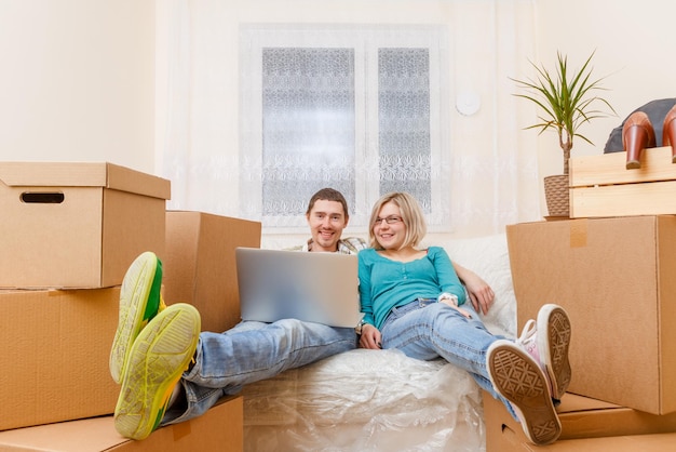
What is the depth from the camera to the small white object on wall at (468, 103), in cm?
273.0
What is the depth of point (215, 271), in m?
1.540
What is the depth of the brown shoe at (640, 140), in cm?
119.3
